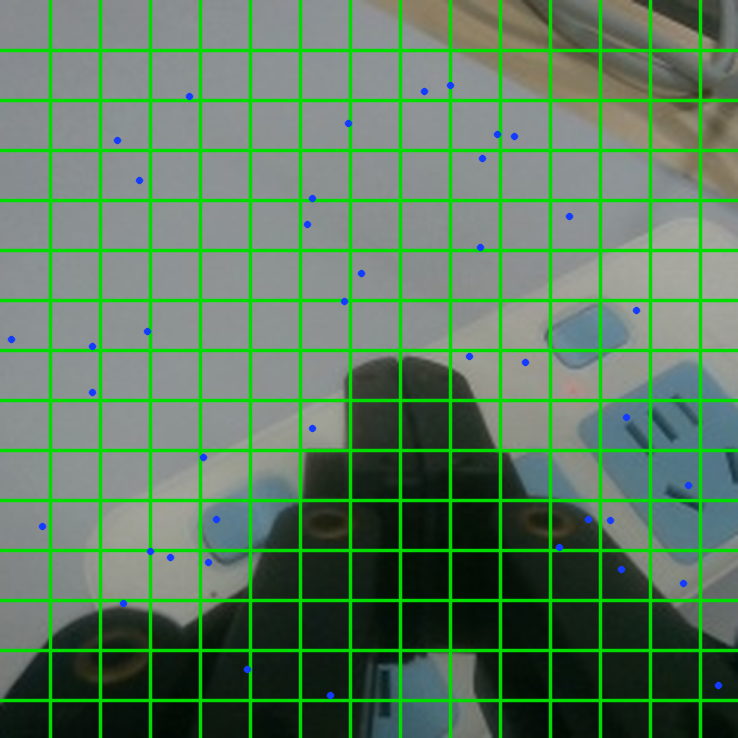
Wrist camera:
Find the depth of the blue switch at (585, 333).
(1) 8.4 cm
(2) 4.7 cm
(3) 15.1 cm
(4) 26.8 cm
3
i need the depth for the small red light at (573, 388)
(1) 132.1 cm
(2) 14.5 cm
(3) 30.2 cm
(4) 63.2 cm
2
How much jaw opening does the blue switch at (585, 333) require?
1.2 cm.
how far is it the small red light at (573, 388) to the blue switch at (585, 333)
1.4 cm.
